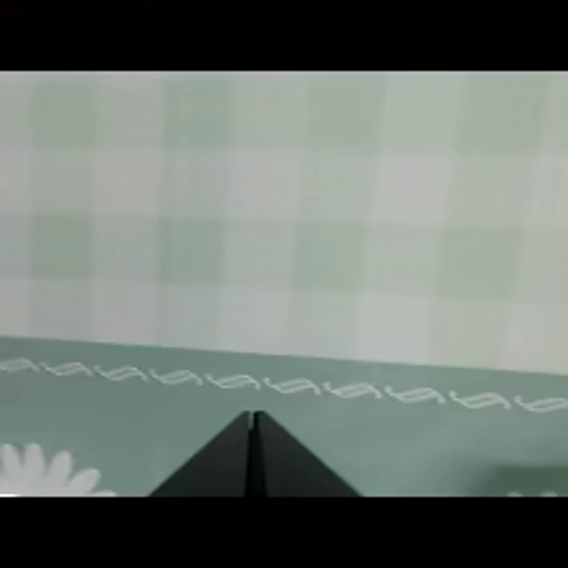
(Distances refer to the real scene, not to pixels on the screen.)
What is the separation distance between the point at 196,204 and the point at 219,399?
12.4cm

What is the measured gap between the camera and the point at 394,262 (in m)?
0.334

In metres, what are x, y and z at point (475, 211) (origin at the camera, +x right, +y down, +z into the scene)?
(0.126, -0.057, 0.320)

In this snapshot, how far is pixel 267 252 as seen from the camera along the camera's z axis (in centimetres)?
34.7

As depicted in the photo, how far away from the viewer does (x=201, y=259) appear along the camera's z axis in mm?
355

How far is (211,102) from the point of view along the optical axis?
0.338 meters

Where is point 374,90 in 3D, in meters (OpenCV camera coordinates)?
(0.070, -0.124, 0.319)

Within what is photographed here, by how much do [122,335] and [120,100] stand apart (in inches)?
5.69

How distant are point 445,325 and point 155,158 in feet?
0.648

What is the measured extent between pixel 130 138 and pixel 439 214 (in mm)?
187

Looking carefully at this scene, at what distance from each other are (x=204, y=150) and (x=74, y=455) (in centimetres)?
21.9

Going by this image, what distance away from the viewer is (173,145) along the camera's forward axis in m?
0.347

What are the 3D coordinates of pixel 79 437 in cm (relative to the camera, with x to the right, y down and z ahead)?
(-11.3, 8.3, 39.4)

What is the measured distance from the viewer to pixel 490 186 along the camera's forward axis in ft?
1.037

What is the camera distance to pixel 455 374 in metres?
0.341

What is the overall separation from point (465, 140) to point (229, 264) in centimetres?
14.8

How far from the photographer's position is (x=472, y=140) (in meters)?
0.314

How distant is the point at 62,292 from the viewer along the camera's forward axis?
1.235 ft
